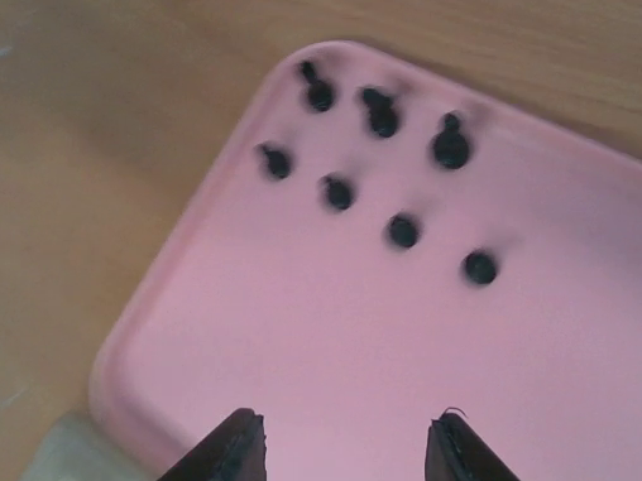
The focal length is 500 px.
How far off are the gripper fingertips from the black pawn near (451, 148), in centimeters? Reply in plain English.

The straight-line distance between the gripper tips and the black pawn near (451, 148) is 16.2 centimeters.

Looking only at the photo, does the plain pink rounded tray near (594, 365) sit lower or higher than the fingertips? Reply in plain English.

The plain pink rounded tray near (594, 365) is higher in the photo.

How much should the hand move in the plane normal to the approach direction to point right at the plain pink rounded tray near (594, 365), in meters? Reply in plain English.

To center the plain pink rounded tray near (594, 365) on the tool axis, the gripper moves 0.101 meters right and 0.054 meters down.

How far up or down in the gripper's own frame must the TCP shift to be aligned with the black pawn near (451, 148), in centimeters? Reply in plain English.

In the gripper's frame, the vertical correction needed to align with the black pawn near (451, 148) is 2.2 centimeters up.

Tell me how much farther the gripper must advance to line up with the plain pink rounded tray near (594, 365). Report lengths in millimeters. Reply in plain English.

Depth-wise, along the approach, the plain pink rounded tray near (594, 365) lies in front of the fingers by 96 millimeters.

